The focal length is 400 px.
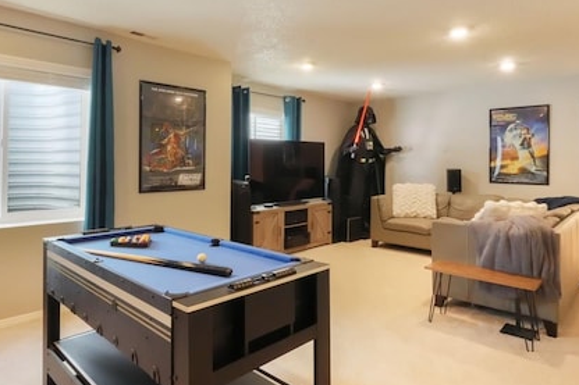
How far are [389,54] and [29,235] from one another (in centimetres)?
362

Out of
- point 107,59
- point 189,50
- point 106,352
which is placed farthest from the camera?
point 189,50

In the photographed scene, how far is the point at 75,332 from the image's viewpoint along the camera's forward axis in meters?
2.95

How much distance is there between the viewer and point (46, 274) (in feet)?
7.48

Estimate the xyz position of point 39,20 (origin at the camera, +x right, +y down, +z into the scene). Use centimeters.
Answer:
(-197, -137, 307)

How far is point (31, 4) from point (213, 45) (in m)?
1.48

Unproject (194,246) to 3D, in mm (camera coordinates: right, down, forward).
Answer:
(-540, 299, 2311)

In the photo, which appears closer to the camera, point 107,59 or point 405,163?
point 107,59

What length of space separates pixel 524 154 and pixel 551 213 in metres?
2.21

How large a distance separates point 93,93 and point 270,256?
91.5 inches

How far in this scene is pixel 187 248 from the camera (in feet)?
7.45

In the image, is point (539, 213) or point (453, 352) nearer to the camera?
point (453, 352)

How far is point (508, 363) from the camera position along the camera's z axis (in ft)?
8.29

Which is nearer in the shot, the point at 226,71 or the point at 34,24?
the point at 34,24

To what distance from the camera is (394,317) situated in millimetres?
3241

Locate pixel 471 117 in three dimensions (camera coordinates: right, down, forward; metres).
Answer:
(2.73, -1.14, 5.85)

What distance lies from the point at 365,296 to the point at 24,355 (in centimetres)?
261

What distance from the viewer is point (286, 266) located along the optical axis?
1778mm

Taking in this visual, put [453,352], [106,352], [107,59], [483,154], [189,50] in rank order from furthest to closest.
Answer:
[483,154] > [189,50] > [107,59] > [453,352] > [106,352]

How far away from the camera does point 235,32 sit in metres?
3.36

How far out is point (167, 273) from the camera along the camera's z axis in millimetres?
1744

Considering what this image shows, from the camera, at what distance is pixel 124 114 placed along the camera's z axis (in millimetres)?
3613

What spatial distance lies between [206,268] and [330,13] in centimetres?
212
